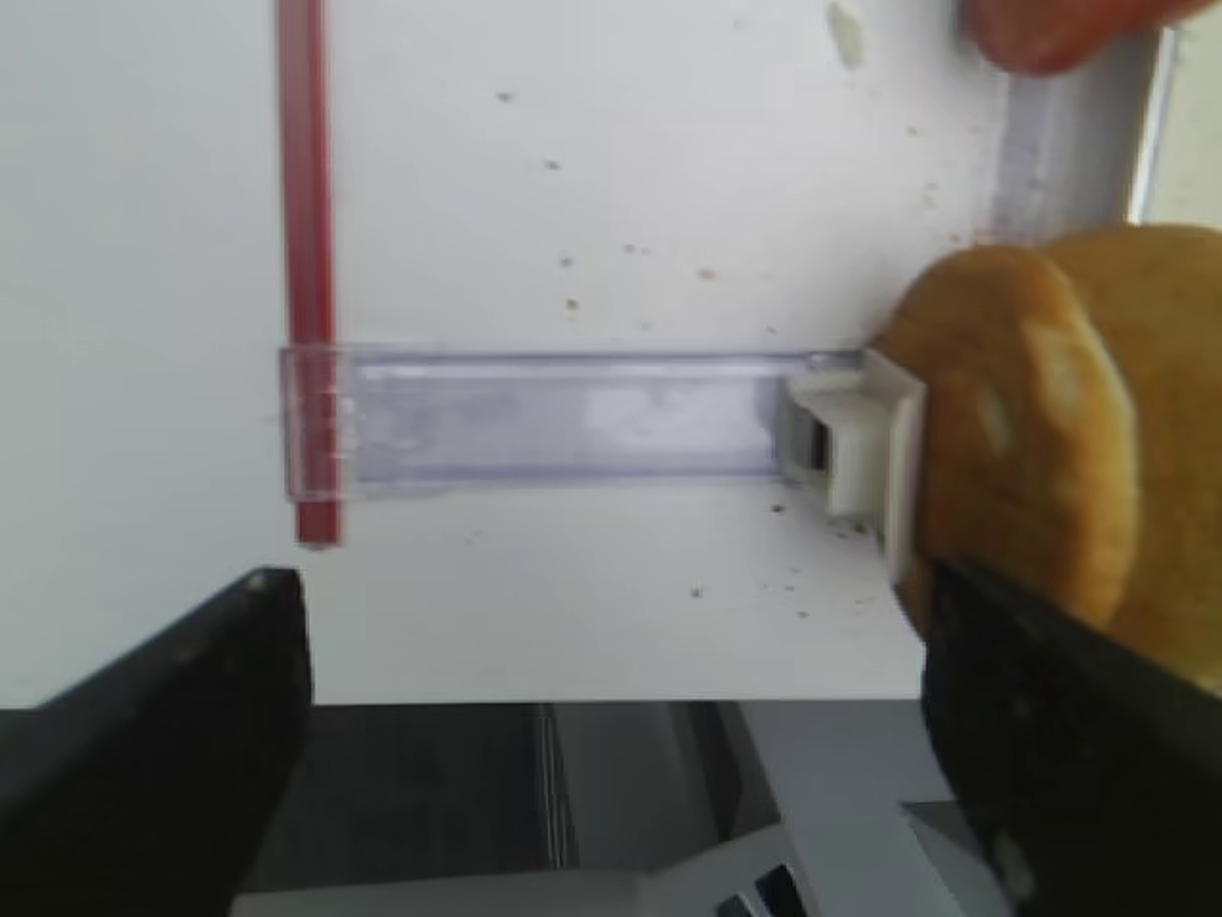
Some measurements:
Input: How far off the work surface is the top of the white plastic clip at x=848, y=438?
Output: Its top is 5.3 centimetres up.
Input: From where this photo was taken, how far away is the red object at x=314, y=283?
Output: Looks like 22.4 centimetres.
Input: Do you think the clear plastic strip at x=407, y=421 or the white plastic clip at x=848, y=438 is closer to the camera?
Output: That would be the white plastic clip.
